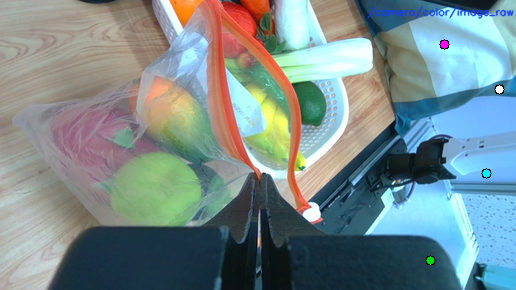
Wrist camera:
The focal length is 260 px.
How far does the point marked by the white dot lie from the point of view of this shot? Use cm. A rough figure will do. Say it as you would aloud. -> fifty-eight centimetres
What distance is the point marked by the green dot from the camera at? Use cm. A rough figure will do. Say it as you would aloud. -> three centimetres
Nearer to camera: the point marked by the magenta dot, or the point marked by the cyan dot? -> the point marked by the magenta dot
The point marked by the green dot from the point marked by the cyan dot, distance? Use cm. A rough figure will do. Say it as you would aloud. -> one hundred centimetres
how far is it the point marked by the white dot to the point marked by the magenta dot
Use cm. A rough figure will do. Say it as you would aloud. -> seventeen centimetres
